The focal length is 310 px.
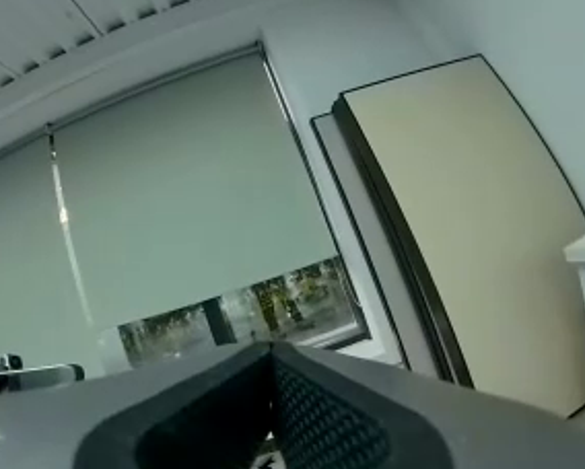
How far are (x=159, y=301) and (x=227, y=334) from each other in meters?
0.506

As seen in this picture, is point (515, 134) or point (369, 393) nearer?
point (369, 393)

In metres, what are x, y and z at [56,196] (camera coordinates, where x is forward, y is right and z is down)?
(1.968, -1.768, -0.241)

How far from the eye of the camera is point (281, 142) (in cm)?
203.6

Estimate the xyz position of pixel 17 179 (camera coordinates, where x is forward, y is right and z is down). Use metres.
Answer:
(1.959, -2.212, -0.373)

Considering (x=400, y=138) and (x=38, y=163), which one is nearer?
(x=400, y=138)

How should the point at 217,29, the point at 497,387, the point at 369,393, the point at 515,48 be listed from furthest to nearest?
the point at 217,29 → the point at 515,48 → the point at 497,387 → the point at 369,393

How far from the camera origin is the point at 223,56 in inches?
79.40

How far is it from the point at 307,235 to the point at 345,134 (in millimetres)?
712

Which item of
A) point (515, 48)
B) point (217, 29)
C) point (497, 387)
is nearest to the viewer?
point (497, 387)

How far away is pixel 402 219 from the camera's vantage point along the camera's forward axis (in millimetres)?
1326

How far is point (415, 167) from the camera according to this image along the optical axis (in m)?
1.347

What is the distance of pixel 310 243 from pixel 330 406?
196.9 centimetres

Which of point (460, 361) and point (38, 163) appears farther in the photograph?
point (38, 163)

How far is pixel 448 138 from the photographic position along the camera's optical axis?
1.368 m

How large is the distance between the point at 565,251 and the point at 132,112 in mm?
2653

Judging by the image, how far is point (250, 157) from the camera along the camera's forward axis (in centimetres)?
202.5

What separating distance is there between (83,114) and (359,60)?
6.822 feet

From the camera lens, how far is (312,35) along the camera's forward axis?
186.4 cm

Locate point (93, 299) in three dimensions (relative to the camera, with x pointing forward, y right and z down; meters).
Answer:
(1.970, -1.392, 0.493)

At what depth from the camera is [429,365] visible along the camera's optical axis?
1563 millimetres

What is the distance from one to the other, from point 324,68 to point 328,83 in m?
0.113

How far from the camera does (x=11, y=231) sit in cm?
195.3
